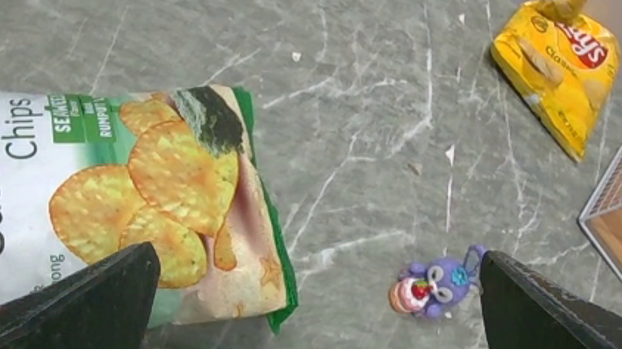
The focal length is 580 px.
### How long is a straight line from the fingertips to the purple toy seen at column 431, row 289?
about 306 millimetres

